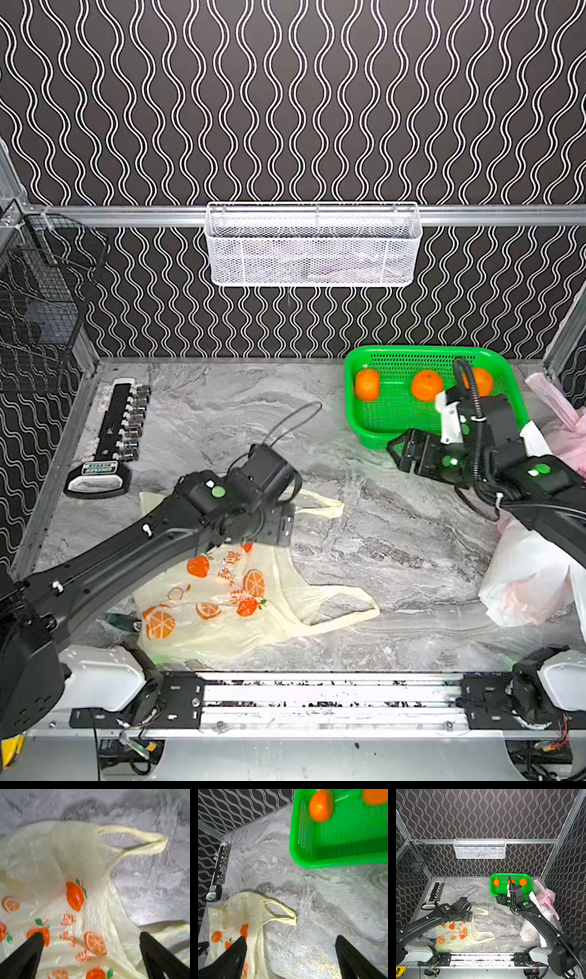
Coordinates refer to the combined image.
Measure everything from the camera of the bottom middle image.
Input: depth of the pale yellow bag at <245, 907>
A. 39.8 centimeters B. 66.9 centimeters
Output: A
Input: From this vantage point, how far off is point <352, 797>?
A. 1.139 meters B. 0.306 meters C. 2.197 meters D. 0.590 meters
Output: B
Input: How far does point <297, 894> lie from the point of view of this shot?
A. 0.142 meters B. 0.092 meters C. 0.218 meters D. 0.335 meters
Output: D
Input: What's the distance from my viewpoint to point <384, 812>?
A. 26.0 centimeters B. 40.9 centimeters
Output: A
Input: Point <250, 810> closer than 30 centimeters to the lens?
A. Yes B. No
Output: B
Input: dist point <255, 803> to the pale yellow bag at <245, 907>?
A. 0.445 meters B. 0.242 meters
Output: A
